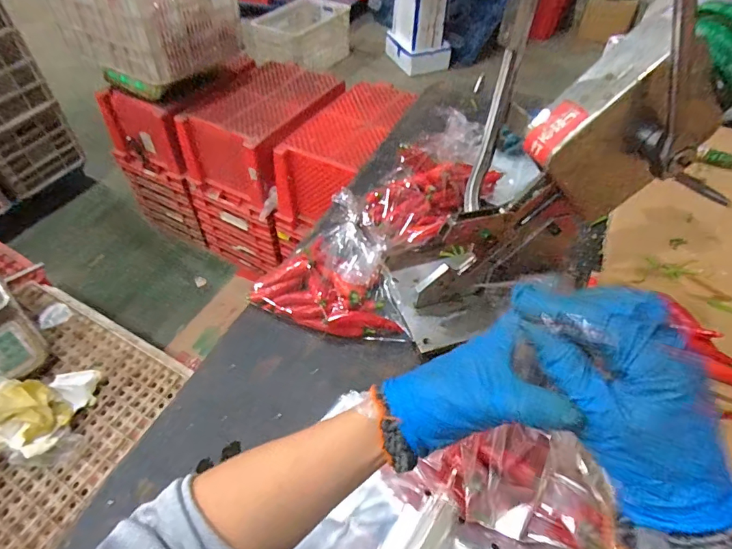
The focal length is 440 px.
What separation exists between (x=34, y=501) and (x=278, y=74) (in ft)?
4.781

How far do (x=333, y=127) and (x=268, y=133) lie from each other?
0.209 meters

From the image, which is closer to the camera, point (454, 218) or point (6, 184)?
point (454, 218)

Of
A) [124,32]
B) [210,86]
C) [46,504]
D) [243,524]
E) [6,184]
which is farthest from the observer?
[6,184]

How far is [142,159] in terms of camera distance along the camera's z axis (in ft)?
5.326

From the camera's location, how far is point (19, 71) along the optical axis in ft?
5.529

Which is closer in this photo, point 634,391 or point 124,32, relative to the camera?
point 634,391

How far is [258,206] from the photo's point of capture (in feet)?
4.875

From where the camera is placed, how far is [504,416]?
0.880 ft

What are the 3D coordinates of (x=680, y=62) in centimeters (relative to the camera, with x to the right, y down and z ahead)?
(28.2, -19.2, 42.0)

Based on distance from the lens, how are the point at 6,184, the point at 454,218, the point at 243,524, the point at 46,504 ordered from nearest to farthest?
the point at 243,524, the point at 454,218, the point at 46,504, the point at 6,184

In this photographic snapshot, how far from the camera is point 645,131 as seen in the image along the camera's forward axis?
0.517 m

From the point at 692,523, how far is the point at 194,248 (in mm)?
1816

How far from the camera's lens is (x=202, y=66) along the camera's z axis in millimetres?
1449

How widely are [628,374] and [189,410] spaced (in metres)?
0.499

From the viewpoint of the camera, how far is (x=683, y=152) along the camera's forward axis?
49.8 centimetres

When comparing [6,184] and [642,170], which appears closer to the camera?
[642,170]

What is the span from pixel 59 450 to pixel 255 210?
951mm

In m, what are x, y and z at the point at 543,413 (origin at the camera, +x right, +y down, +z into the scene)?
(0.097, 0.077, 0.251)

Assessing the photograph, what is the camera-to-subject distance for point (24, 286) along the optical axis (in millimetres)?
952

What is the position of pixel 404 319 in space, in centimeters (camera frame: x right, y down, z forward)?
(5.3, 6.4, 64.1)

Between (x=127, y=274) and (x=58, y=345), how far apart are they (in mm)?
1016

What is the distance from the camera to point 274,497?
11.22 inches
